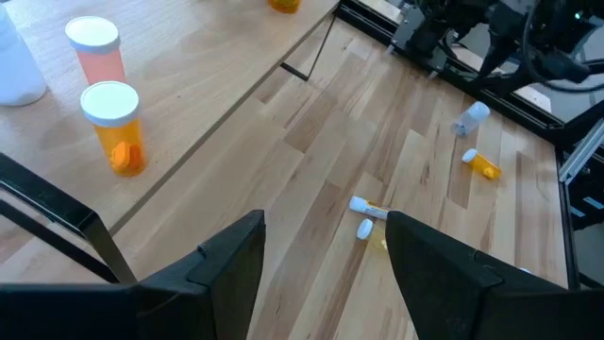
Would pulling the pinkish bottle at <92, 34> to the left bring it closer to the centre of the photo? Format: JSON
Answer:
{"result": "no"}
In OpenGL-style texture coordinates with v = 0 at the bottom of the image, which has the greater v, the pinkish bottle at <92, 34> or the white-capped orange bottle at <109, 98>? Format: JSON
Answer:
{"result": "the pinkish bottle"}
